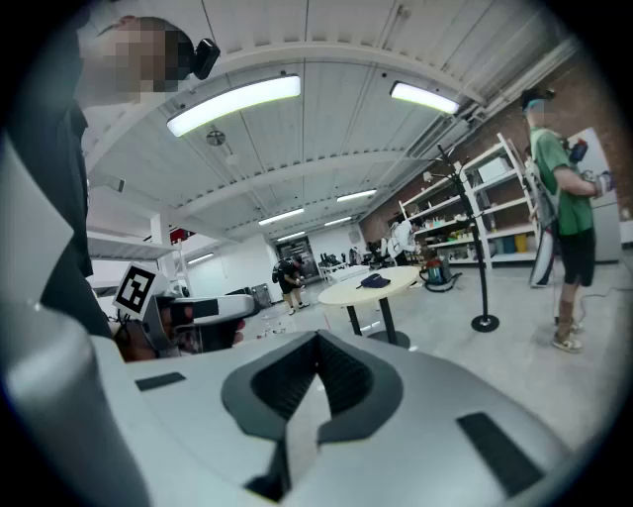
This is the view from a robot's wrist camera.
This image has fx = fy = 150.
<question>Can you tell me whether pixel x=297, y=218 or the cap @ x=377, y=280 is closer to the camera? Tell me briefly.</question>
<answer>It's the cap @ x=377, y=280.</answer>
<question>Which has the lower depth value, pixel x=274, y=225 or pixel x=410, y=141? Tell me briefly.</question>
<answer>That would be pixel x=410, y=141.</answer>
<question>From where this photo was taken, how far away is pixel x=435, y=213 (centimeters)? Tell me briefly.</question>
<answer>Close to 316 centimeters.</answer>
